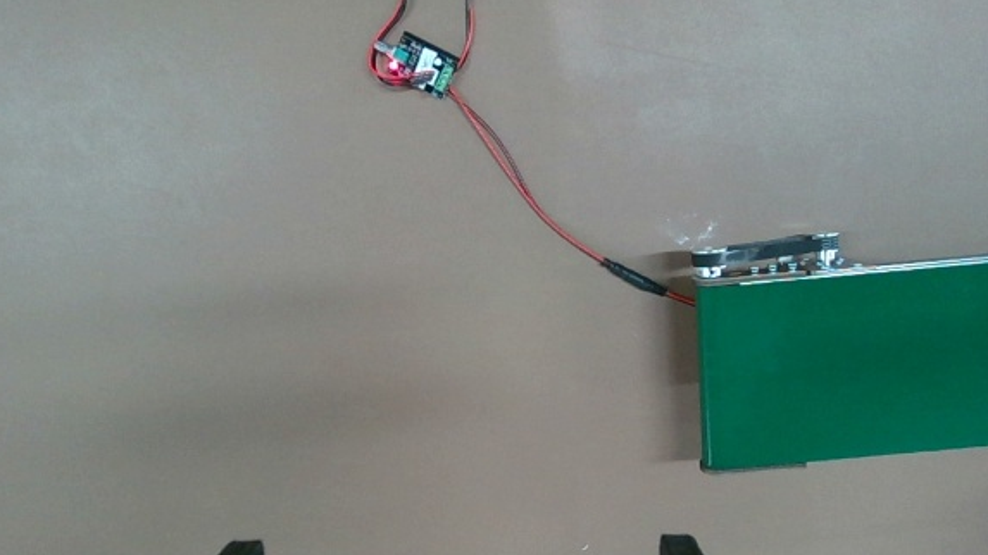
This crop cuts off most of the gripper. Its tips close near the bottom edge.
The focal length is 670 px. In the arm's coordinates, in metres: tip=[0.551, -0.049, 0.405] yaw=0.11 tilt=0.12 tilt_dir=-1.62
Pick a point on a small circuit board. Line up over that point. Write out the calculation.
Small circuit board: at (431, 68)
Spot straight below the gripper: (506, 272)
Offset right in the image ≈ -0.056 m
Offset up in the image ≈ 0.165 m
Image right, in the arm's axes = (cos(yaw), sin(yaw)) = (cos(0.11), sin(0.11)) = (0.994, 0.110)
Image up, in the arm's axes = (-sin(yaw), cos(yaw)) = (-0.110, 0.994)
Move = offset right · image right + offset up · image up = -0.056 · (0.994, 0.110) + 0.165 · (-0.110, 0.994) = (-0.074, 0.158) m
New position = tip + move = (0.551, -0.049) + (-0.074, 0.158) = (0.477, 0.109) m
Distance to move = √((-0.074)² + 0.158²) = 0.174 m
Lined up already (within 0.02 m)? 0.174 ≥ 0.02, so no
